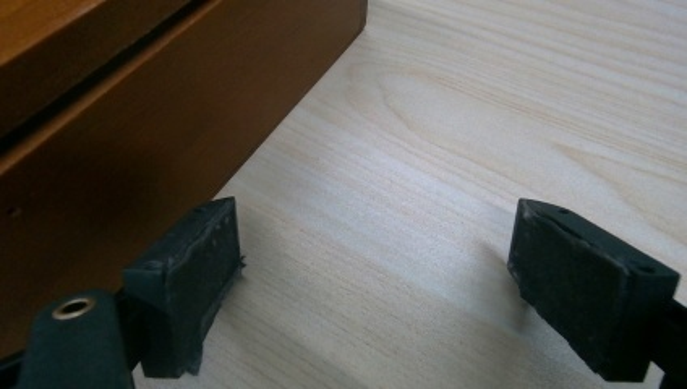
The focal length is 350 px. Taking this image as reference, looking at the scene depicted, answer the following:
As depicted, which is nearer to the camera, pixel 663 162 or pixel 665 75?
pixel 663 162

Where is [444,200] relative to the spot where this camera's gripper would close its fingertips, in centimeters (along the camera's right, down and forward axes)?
(2.4, -0.5, 0.1)

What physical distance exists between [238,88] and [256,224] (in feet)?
0.13

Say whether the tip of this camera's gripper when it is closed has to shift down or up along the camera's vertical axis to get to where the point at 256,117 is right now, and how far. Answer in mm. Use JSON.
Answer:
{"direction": "up", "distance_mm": 32}

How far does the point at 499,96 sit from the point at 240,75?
0.10 m

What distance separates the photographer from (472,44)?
0.492 feet

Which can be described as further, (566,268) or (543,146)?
(543,146)

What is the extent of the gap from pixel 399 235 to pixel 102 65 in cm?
8.3

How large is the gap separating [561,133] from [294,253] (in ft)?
0.34

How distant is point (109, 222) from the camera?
0.270 ft

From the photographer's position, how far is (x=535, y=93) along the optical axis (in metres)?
0.14

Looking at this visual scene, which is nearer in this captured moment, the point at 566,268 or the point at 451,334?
the point at 566,268

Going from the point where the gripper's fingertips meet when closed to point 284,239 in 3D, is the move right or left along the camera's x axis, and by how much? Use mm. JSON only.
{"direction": "left", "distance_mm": 27}

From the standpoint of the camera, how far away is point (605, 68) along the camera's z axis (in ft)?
0.47

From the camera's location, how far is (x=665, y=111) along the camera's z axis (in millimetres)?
130

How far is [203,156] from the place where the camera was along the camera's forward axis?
101 millimetres

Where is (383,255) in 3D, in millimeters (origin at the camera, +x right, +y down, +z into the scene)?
(12, 18, 104)

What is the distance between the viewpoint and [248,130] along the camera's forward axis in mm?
115

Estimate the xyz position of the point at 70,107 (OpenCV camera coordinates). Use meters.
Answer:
(-0.051, -0.016, 0.065)

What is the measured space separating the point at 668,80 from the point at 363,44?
0.12m

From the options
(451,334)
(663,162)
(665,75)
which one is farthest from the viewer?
(665,75)

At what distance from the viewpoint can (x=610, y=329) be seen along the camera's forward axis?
60 mm

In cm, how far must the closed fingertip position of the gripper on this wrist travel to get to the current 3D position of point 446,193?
2.6

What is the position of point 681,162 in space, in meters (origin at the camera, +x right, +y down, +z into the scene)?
(0.115, -0.011, 0.119)

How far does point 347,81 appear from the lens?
14.0 centimetres

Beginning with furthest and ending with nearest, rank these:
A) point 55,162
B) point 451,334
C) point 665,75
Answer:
point 665,75 > point 451,334 > point 55,162

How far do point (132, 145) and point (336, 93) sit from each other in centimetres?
7.9
